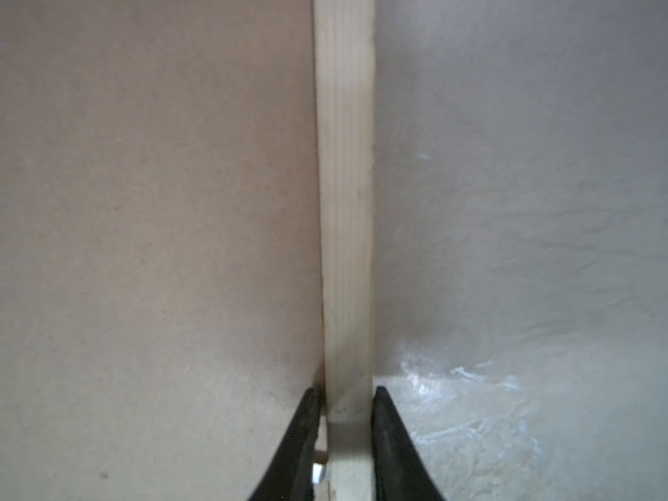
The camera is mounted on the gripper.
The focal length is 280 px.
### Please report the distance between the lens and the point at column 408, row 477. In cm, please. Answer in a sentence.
The z-distance from the camera to the point at column 408, row 477 is 6.0cm.

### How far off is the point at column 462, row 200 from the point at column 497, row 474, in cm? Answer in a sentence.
The direct distance between the point at column 497, row 474 and the point at column 462, row 200 works out to 10.5cm.

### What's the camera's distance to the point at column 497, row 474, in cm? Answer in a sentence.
The distance between the lens and the point at column 497, row 474 is 11.1cm.

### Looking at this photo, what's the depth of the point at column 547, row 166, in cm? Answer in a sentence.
The point at column 547, row 166 appears at a camera distance of 8.5cm.

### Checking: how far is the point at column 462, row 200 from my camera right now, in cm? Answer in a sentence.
The point at column 462, row 200 lies at roughly 8.9cm from the camera.

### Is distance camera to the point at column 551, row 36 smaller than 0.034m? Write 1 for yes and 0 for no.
0

